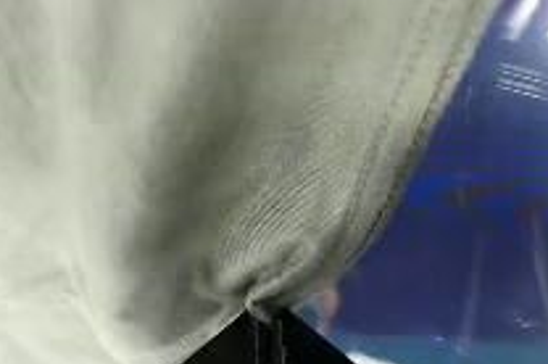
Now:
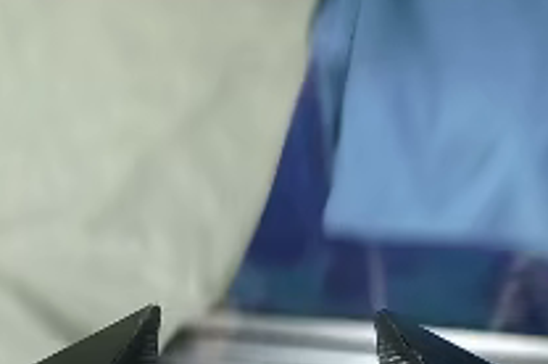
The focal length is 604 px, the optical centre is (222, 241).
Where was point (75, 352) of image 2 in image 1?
on the gripper
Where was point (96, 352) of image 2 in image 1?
on the gripper
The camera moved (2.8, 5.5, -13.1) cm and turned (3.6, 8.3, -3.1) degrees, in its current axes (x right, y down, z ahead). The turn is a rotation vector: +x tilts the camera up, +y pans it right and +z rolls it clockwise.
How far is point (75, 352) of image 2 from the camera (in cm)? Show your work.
In image 1: it moves with the camera, so can't triangulate
Estimated depth ≈ 13.6 cm
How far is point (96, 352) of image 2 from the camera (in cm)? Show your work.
In image 1: it moves with the camera, so can't triangulate
Estimated depth ≈ 13.5 cm
